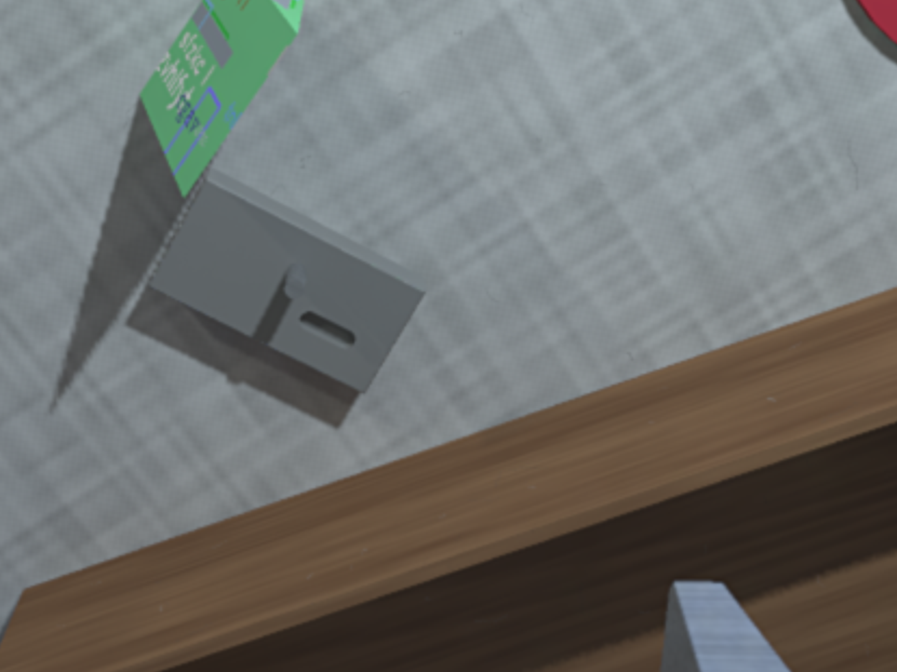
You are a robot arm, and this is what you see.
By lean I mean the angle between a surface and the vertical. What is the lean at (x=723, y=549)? 90 deg.
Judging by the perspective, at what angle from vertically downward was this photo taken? 23 deg.
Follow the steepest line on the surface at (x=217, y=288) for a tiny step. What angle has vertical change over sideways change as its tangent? 0 deg.
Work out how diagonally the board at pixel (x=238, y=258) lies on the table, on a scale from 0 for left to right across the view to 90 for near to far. 30 deg.
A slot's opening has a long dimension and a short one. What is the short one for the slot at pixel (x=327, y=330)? 0.6 cm.
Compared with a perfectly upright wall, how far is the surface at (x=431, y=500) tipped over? 0 deg.
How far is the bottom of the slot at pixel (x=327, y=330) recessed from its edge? 0.3 cm.
